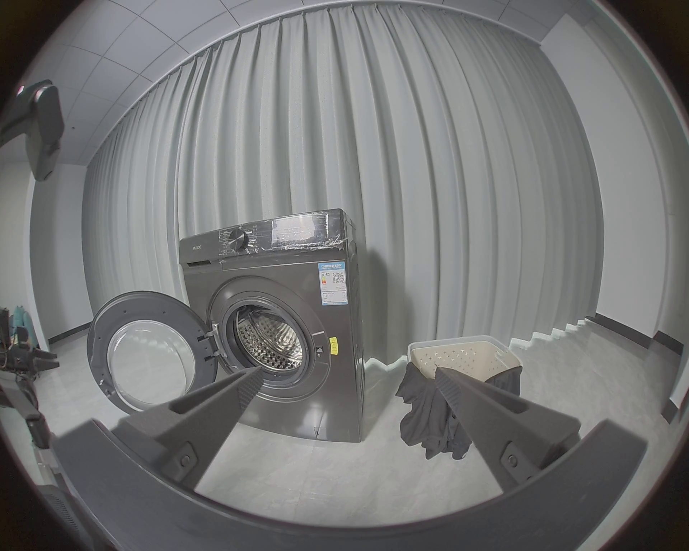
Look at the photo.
### I need to know: is the spot at pixel (372, 309) nearer the camera than the dark clothes located at (428, 411) is?
No

### depth of the spot at pixel (277, 370)
I need it in cm. Use a full sentence.
From where the picture was taken, the spot at pixel (277, 370) is about 62.7cm away.

### If you measured straight from the basket located at (467, 354) to the dark clothes located at (428, 411) with a ruler, what would you get? I need it in cm. Use a full sentence.
The basket located at (467, 354) and the dark clothes located at (428, 411) sit about 37.9cm from each other.

### Measure the spot at pixel (372, 309) to the spot at pixel (381, 130), straight line. I need it in cm. Use a full sentence.
The distance of the spot at pixel (372, 309) from the spot at pixel (381, 130) is about 100.7cm.

### Check whether the distance from the camera to the basket located at (467, 354) exceeds 120cm.
No

### Ranking the spot at pixel (381, 130) and the spot at pixel (177, 236) by distance from the camera, which comes out farther? Use a full sentence.
Comparing the spot at pixel (177, 236) and the spot at pixel (381, 130), the more distant object is the spot at pixel (177, 236).

### Could you tell me how far apart the spot at pixel (277, 370) and the spot at pixel (177, 236) really are? I need it in cm. Use a full sentence.
The distance of the spot at pixel (277, 370) from the spot at pixel (177, 236) is about 121.6cm.

### Out of the spot at pixel (232, 192) and the spot at pixel (279, 219), which is closer in? Use a full sentence.
Out of the spot at pixel (232, 192) and the spot at pixel (279, 219), closest to the camera is the spot at pixel (279, 219).

